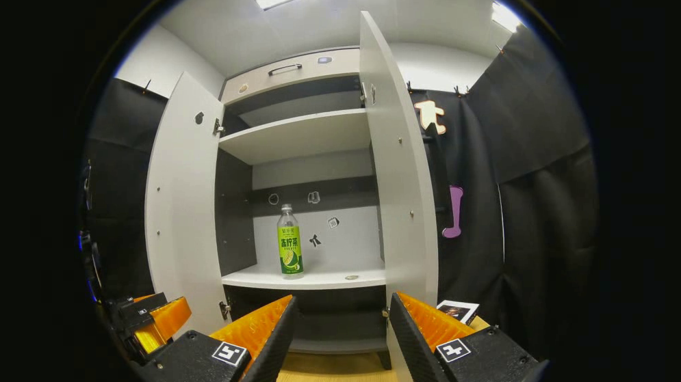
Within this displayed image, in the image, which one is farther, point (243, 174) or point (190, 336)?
point (243, 174)

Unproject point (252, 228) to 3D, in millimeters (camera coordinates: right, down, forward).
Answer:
(-368, 168, 803)

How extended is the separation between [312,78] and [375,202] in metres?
0.566

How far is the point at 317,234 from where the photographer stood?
79.5 centimetres

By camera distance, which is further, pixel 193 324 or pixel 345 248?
pixel 345 248

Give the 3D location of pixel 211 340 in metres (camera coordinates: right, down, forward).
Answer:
(-0.065, 0.079, 0.057)

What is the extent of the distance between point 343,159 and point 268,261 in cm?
57.2

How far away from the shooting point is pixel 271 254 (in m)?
0.794

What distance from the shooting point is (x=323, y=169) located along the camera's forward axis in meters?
0.842

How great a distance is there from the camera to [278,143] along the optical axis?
680mm

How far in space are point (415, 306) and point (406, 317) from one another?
18mm

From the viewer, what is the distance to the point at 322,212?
0.812 m

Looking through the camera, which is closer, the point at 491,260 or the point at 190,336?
the point at 190,336

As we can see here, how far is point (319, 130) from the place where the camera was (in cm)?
62.0

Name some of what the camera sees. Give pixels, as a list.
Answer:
- bottle (289, 243)

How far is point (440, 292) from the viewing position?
0.838 m

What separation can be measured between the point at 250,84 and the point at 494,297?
1.677 m

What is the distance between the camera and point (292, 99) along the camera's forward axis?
2.182 ft
